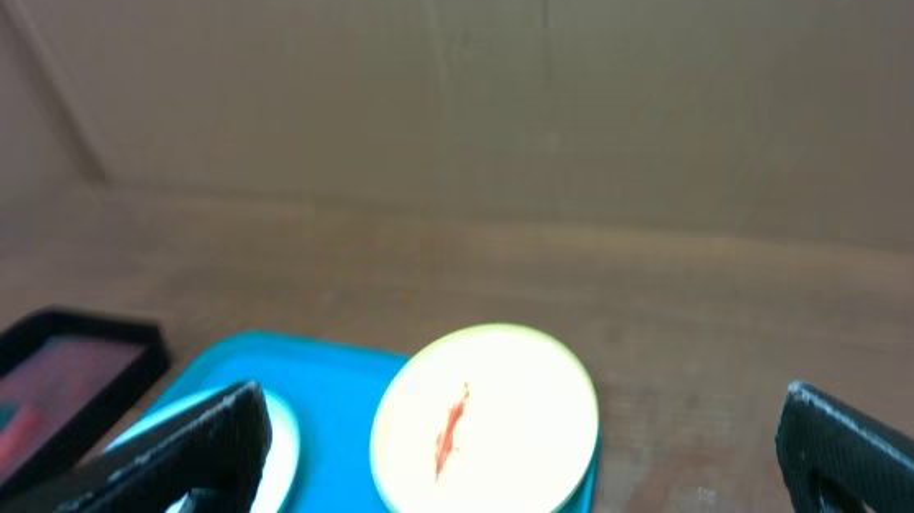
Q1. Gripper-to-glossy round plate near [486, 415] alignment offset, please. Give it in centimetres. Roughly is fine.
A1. 3 cm to the left and 28 cm down to line up with the glossy round plate near [486, 415].

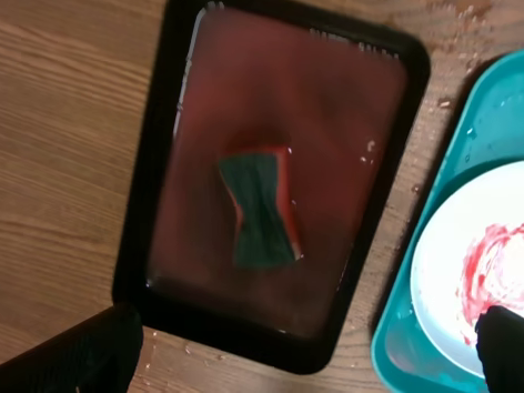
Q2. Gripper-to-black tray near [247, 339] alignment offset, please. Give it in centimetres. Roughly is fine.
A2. 6 cm to the left and 18 cm down to line up with the black tray.

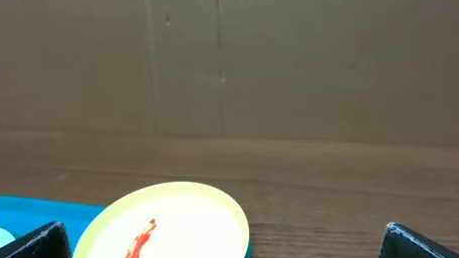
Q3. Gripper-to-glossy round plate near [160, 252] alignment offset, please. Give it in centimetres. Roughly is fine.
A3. 7 cm to the left and 22 cm down to line up with the glossy round plate near [160, 252].

